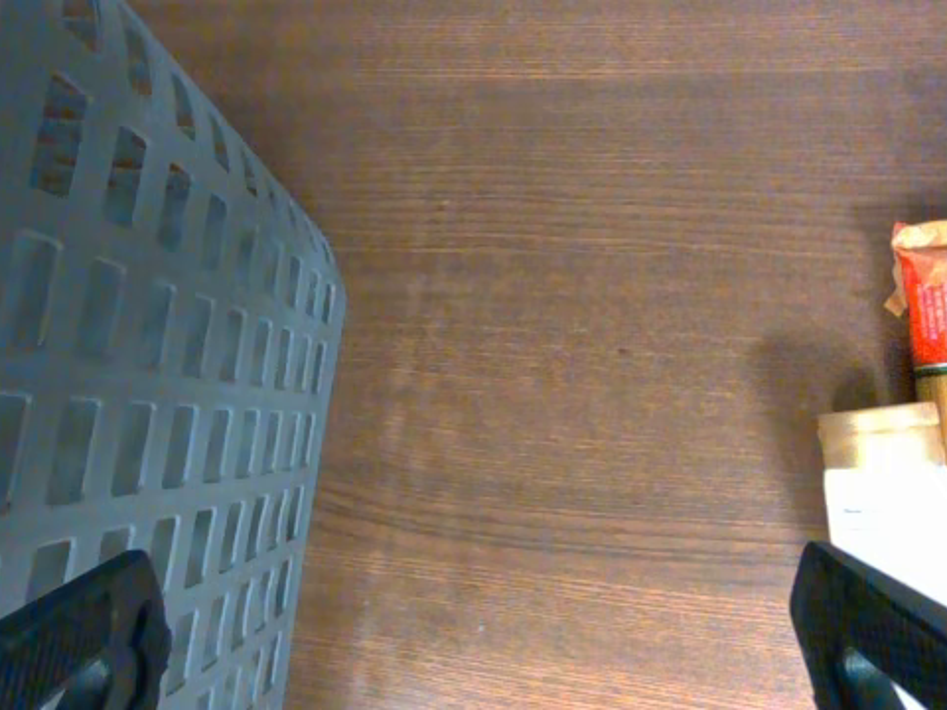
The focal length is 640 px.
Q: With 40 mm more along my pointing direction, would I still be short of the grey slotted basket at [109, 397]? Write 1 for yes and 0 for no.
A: 1
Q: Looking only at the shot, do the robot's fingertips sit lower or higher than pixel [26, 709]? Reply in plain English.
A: The robot's fingertips are higher in the shot.
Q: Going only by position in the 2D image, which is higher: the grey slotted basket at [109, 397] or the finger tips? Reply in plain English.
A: In the 2D image, the grey slotted basket at [109, 397] appears higher than the finger tips.
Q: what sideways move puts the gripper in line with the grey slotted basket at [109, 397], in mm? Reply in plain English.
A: 101 mm to the left to line up with the grey slotted basket at [109, 397].
